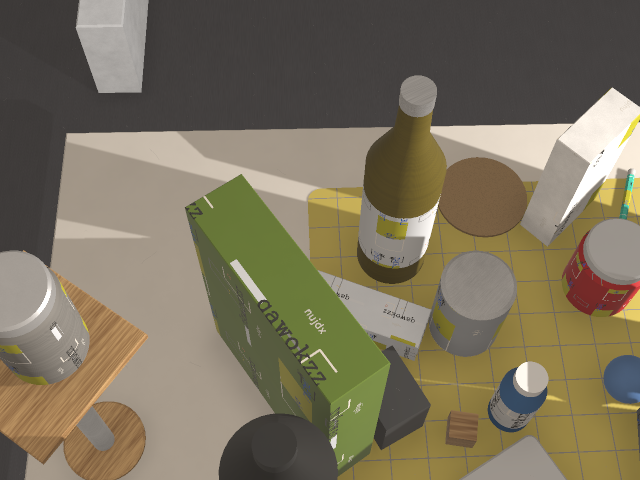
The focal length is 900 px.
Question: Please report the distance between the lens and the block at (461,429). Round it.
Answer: About 89 cm from the camera.

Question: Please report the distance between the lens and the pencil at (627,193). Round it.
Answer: About 103 cm from the camera.

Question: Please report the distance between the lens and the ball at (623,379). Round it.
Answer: About 89 cm from the camera.

